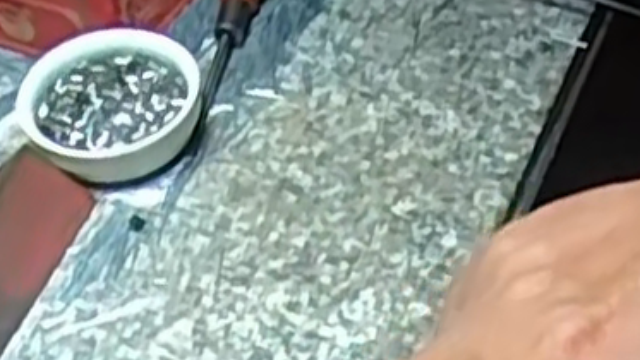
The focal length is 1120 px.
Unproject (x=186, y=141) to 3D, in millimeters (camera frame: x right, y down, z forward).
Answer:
(-55, -16, 463)

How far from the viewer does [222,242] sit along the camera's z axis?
43.3 centimetres

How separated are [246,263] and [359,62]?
0.401 feet

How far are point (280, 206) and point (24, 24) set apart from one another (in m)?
0.15

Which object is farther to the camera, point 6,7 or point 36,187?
point 6,7

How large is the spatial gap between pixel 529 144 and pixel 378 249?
0.272 feet

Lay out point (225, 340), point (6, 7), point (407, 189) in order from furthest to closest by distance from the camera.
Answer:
point (6, 7) → point (407, 189) → point (225, 340)

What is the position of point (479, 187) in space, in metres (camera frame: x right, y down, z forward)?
(0.063, 0.003, 0.441)

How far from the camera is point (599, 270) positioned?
21.5 centimetres

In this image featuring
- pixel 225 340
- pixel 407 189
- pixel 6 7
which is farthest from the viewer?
pixel 6 7

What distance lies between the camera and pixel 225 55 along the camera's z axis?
1.663 ft

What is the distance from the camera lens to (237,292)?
0.42 m

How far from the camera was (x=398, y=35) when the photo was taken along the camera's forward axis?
513 millimetres

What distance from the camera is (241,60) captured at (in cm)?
50.9

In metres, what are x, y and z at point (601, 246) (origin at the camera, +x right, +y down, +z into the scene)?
(0.056, 0.013, 0.220)

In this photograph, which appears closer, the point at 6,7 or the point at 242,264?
the point at 242,264

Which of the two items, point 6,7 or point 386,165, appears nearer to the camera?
point 386,165

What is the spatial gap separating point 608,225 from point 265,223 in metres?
0.23

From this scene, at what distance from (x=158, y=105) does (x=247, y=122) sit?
0.04m

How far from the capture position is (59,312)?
414 millimetres

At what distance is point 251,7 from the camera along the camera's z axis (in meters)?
0.52

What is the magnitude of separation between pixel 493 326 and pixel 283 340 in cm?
19.2

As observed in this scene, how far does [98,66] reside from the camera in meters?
0.48
